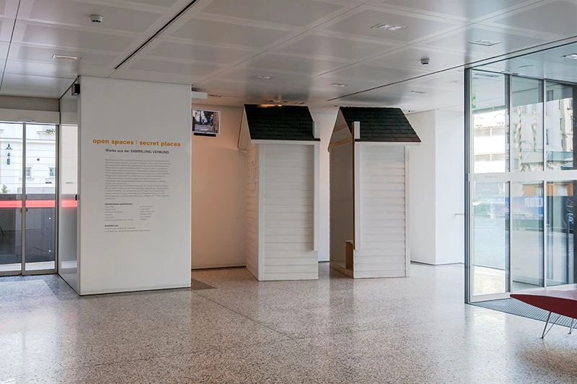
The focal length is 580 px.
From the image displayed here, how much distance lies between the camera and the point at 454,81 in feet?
28.0

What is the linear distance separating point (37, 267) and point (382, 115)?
6.76 metres

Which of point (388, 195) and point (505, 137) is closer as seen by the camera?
point (505, 137)

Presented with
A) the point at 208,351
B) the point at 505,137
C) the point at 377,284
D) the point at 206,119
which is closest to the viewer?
the point at 208,351

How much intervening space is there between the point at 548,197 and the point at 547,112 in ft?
3.70

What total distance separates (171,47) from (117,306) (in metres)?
3.24

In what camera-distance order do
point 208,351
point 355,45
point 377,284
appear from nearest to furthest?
1. point 208,351
2. point 355,45
3. point 377,284

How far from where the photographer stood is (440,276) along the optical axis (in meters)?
9.93

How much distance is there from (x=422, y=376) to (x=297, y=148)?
18.4ft

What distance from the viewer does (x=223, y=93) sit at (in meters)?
9.47

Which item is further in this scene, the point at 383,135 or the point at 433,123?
the point at 433,123

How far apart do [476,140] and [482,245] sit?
1385mm

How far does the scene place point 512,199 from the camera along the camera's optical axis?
7.70 m

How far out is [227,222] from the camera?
36.4 feet

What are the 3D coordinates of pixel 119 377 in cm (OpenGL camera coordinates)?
(-130, -143, -443)

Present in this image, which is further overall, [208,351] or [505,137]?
[505,137]

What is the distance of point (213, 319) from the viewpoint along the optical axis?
6.49 metres

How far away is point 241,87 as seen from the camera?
8914 millimetres

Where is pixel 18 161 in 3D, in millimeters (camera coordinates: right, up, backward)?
(-4853, 557, -10398)

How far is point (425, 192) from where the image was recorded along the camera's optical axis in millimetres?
11719

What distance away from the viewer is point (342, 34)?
233 inches

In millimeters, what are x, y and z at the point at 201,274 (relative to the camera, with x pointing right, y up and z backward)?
(-1519, -1450, -10117)

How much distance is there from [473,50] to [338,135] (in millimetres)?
4141
